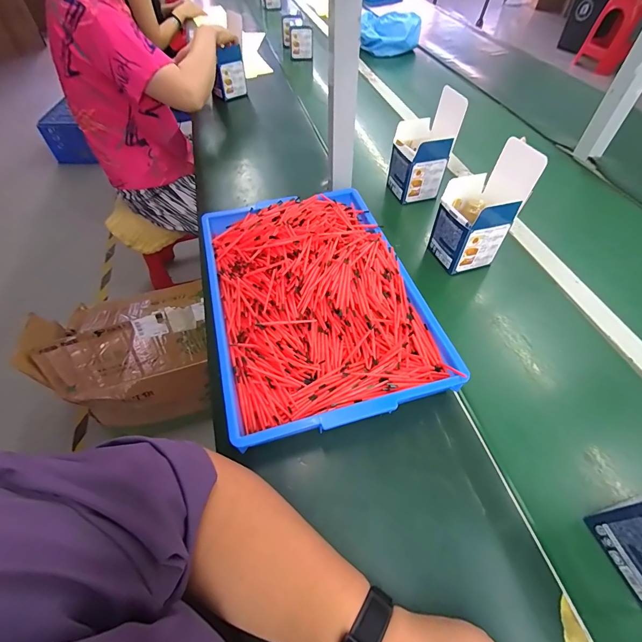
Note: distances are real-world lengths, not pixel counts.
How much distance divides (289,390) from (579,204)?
2.537 feet

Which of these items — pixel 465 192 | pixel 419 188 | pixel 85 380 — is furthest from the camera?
pixel 85 380

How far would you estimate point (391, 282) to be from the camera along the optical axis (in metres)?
0.50

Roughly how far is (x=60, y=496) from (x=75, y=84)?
1103 mm

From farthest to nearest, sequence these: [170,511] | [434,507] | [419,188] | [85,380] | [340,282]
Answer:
[85,380], [419,188], [340,282], [434,507], [170,511]

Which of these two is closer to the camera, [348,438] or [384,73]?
[348,438]

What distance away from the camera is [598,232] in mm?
713

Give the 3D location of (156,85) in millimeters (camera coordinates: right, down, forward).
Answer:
(-377, -541, 785)

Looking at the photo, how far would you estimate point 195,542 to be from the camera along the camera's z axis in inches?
10.99

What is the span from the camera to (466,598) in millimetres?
316

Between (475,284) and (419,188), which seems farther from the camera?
(419,188)

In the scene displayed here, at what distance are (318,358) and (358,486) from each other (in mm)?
160

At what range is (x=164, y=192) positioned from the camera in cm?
106.7

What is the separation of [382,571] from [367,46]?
158.5 centimetres

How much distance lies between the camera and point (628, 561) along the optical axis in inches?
12.53

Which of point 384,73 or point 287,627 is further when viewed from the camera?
point 384,73

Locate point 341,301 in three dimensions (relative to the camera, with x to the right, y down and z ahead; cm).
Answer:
(2.8, -2.6, 46.7)

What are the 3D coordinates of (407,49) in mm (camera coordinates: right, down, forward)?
(324, -1018, 1283)

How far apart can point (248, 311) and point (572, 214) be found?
750 millimetres

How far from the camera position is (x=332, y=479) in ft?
1.27

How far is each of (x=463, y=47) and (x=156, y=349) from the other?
5.065 ft

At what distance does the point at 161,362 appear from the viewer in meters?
0.93

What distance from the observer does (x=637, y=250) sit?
653 mm
